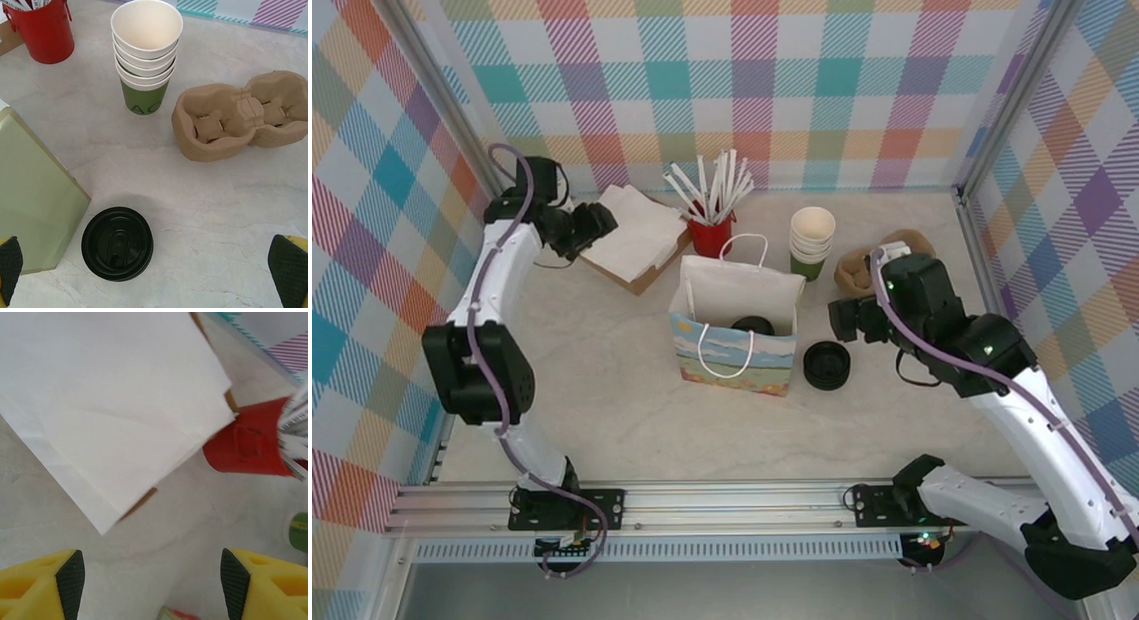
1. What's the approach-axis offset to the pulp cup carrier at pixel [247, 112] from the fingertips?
About 28.1 cm, forward only.
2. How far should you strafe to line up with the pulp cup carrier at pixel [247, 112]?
Probably 14.9 cm to the right.
